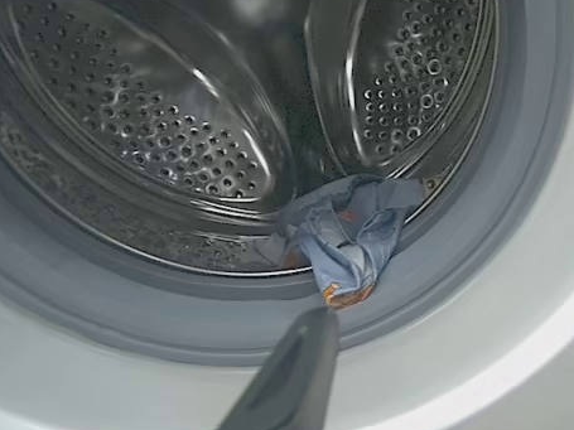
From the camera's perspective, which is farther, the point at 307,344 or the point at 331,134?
the point at 331,134

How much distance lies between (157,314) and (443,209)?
175 millimetres

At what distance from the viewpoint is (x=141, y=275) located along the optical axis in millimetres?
403

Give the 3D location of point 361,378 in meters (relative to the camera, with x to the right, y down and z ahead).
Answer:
(0.045, 0.105, 0.395)

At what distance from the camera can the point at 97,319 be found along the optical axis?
0.367 metres

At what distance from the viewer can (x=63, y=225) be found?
1.314 ft

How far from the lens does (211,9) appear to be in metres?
0.634

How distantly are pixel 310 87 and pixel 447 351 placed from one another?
361 mm

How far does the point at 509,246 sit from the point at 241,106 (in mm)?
387

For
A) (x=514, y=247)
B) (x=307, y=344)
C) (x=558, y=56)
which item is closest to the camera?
(x=307, y=344)

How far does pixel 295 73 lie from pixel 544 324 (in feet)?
1.278

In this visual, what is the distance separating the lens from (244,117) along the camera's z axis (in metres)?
0.680

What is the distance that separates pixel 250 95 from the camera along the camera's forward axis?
0.672 metres

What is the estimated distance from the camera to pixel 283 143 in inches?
27.44

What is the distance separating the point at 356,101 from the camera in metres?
0.677

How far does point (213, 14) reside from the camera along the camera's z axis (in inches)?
25.04

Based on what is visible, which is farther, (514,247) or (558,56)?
(514,247)

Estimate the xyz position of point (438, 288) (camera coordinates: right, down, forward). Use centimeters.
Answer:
(8.8, 4.4, 36.4)

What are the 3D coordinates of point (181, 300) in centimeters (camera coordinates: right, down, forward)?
(-6.0, 5.1, 39.6)

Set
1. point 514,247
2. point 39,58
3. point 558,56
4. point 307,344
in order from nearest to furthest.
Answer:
point 307,344, point 558,56, point 514,247, point 39,58

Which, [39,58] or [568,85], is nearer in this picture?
[568,85]

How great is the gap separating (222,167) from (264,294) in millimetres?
311

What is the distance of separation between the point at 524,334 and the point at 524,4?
8.19 inches
